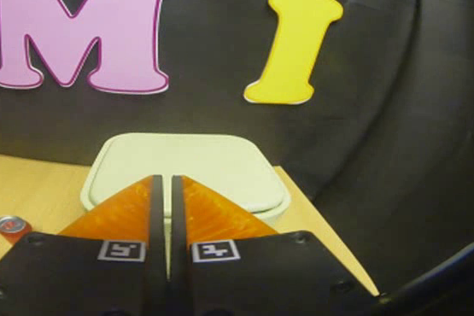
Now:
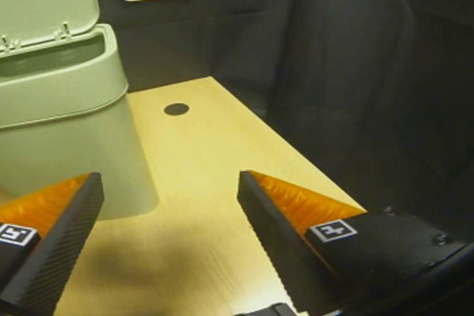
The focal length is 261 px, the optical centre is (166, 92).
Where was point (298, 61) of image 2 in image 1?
[361, 166]
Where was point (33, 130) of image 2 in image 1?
hidden
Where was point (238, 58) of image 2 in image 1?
[315, 157]
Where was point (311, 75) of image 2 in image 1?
[367, 180]
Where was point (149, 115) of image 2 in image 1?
hidden
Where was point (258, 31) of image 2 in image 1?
[339, 136]
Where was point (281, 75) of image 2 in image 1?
[342, 174]
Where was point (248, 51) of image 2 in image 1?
[325, 152]
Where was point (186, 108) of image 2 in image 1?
hidden
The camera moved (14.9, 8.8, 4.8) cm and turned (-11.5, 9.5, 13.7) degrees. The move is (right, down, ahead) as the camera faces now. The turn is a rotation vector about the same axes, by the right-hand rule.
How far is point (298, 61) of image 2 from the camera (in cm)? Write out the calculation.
In image 1: (361, 166)
Lens distortion: too large to triangulate
Depth ~ 62.9 cm
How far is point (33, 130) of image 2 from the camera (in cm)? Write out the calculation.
In image 1: hidden, so can't triangulate
Depth ~ 18.8 cm
